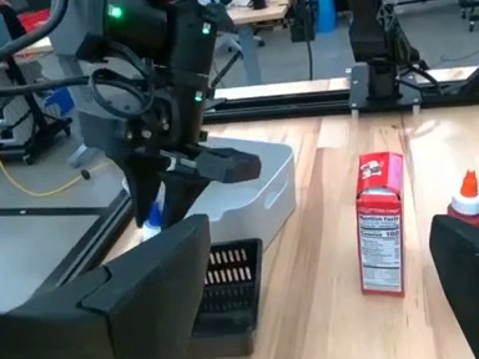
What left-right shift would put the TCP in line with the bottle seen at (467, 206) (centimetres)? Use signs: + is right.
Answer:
15.0
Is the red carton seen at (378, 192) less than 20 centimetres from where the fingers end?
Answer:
nope
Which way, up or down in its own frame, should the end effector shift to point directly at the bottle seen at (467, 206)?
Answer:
down
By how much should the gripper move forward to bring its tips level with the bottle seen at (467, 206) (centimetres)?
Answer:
22.8
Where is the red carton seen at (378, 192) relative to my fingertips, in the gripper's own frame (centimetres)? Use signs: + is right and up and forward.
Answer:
6.6, -8.2, 21.5
